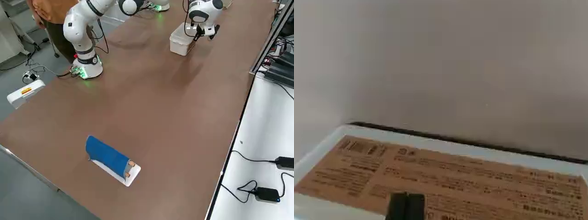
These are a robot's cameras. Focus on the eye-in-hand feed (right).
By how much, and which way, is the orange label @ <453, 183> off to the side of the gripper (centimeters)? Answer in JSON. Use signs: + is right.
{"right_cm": 2.2}
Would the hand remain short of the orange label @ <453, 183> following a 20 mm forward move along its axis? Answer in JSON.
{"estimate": true}
